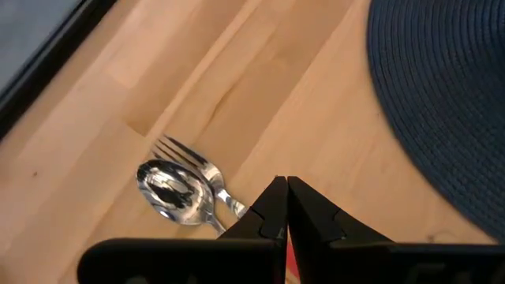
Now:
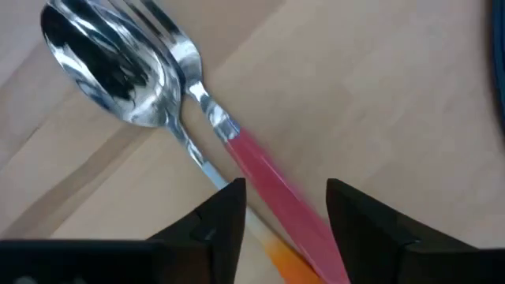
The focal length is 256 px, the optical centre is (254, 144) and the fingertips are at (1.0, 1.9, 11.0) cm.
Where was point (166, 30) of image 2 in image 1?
[200, 163]
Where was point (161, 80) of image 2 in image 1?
[201, 193]
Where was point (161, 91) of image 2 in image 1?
[201, 200]
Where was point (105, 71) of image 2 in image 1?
[170, 195]
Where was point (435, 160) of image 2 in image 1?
[384, 205]
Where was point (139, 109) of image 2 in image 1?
[189, 213]
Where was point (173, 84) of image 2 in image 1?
[208, 194]
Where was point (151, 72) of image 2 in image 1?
[195, 190]
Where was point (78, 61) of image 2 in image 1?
[153, 192]
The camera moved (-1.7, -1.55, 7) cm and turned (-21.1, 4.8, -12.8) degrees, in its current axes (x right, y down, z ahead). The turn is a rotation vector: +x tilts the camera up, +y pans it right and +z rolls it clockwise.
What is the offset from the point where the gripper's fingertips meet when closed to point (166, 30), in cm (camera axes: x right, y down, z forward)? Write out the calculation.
Match in image 1: (200, 163)
Lens distortion: small
Without the rotation = (200, 163) rotated by (21.1, -4.8, 12.8) degrees = (182, 50)
Disparity in y = 50 - 30 = 20 px
Pixels from centre = 50 - 144 = -94 px
Depth = (focal length * move down - pixels from centre * move ahead) / disparity = (256 * (-1.55) - (-94) * 7) / 20 = (-396.8 - (-658)) / 20 = 261.2 / 20 = 13.1 cm
Right of the camera = (x - centre x) * depth / focal length = (166 - 254) * 13.1 / 256 = -4.5 cm
Down from the camera = (y - centre y) * depth / focal length = (30 - 144) * 13.1 / 256 = -5.8 cm
Offset = (right, down, depth) - fingertips = (-4.5, -5.8, 13.1) - (1.0, 1.9, 11.0) = (-5.5, -7.7, 2.1) cm
Would closing now pinch that exact spot? no
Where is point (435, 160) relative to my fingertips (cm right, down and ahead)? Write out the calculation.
Match in image 1: (384, 205)
Lens distortion: small
Without the rotation = (384, 205) rotated by (21.1, -4.8, 12.8) degrees = (349, 133)
Disparity in x = 349 - 435 = -86 px
Pixels from centre = 349 - 254 = 95 px
Depth = (focal length * move right - pixels from centre * move ahead) / disparity = (256 * (-1.7) - 95 * 7) / (-86) = (-435.2 - 665) / (-86) = -1100.2 / (-86) = 12.8 cm
Right of the camera = (x - centre x) * depth / focal length = (435 - 254) * 12.8 / 256 = 9.1 cm
Down from the camera = (y - centre y) * depth / focal length = (160 - 144) * 12.8 / 256 = 0.8 cm
Offset = (right, down, depth) - fingertips = (9.1, 0.8, 12.8) - (1.0, 1.9, 11.0) = (8.1, -1.1, 1.8) cm
Would closing now pinch that exact spot? no
